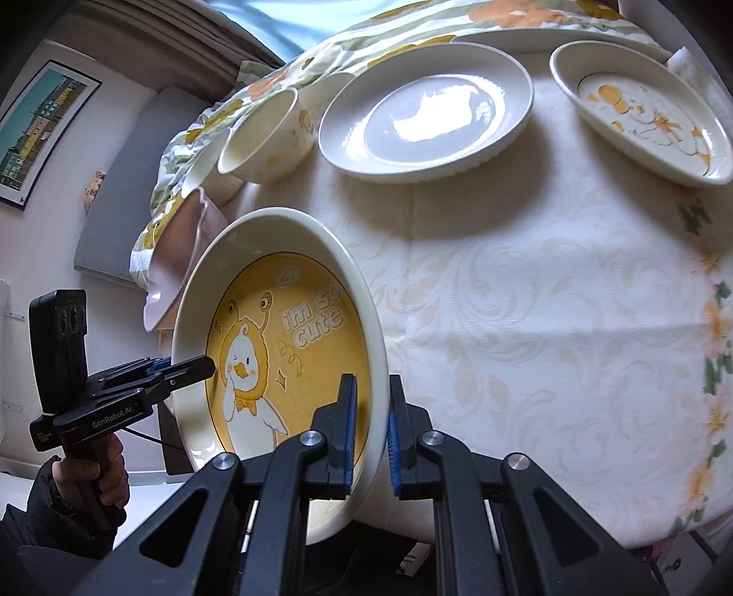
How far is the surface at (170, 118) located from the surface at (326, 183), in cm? 140.7 centimetres
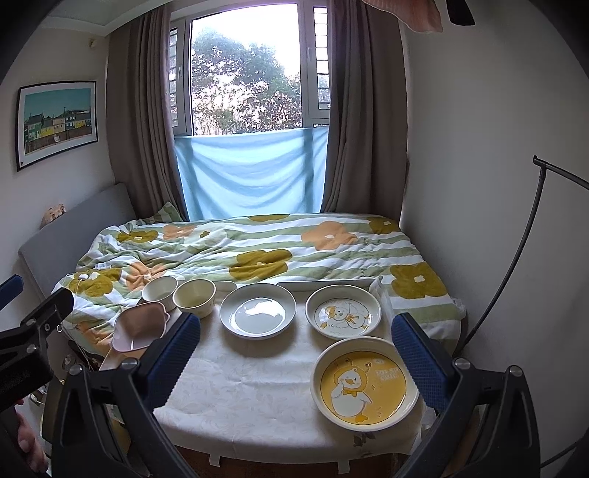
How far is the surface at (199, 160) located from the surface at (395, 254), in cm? 148.0 centimetres
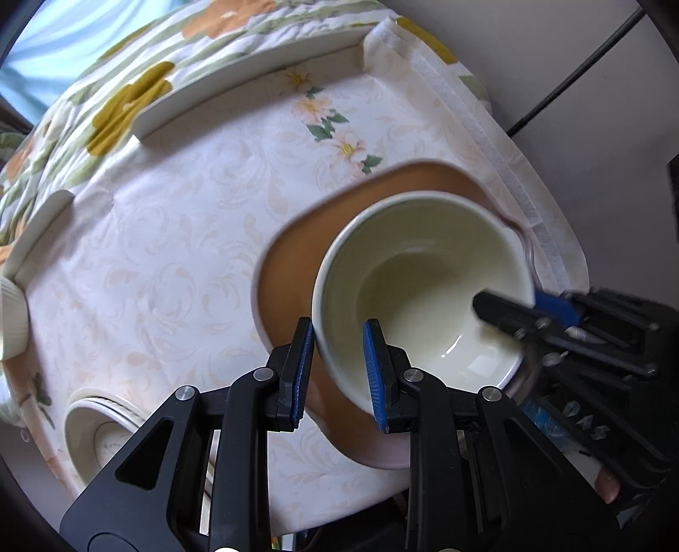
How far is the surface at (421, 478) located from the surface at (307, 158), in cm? 23.1 centimetres
